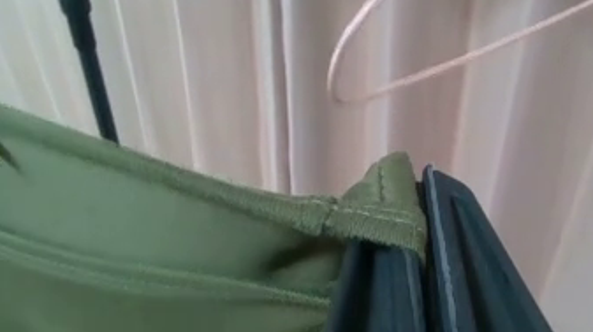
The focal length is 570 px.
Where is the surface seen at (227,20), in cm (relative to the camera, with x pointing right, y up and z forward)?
(-9.7, 21.3, 88.6)

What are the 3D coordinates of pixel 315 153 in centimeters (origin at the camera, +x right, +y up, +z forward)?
(3.3, 1.8, 92.4)

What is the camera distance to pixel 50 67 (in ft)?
3.897

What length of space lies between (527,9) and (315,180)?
43.7 cm

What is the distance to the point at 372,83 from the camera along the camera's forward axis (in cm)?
79.2

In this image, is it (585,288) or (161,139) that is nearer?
(585,288)

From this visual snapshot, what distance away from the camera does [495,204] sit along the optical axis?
0.793m

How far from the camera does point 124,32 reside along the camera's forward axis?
3.415 ft

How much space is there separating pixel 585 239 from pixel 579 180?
97 millimetres

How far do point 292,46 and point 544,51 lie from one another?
341 millimetres

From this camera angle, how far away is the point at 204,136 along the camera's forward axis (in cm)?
101.9

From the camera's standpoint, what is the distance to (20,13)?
1.130 m

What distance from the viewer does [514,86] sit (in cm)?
69.1

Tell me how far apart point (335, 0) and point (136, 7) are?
37.3 cm

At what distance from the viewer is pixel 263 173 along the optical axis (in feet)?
3.437

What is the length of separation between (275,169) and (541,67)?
0.477m

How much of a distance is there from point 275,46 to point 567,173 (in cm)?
44.1

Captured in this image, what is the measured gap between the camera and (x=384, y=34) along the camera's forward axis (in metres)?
0.740

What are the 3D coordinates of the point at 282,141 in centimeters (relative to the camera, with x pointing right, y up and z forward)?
(-1.9, 3.8, 94.3)
